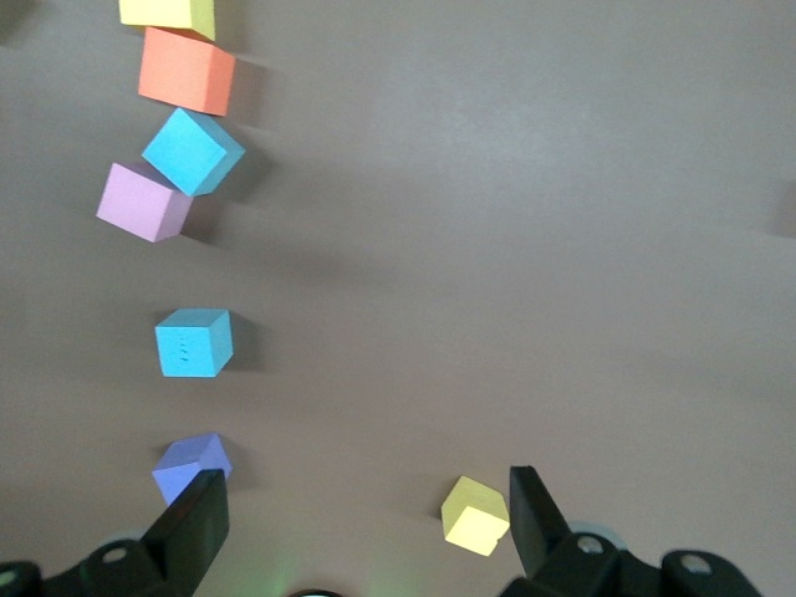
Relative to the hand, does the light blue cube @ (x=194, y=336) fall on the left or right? Left.
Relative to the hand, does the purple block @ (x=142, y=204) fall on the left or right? Left.
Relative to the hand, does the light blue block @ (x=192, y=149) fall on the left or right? Left.
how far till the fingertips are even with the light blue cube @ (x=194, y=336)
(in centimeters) 35.5 centimeters.
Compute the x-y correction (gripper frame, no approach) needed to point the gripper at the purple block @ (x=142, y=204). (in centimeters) Left: 24.2 centimeters; up: 11.8 centimeters.
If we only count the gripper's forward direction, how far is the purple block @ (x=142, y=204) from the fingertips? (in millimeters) 328 millimeters.
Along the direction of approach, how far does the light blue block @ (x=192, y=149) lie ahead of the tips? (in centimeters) 31.9 centimeters.
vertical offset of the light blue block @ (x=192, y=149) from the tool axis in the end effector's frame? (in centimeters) Up: 16.9 centimeters.
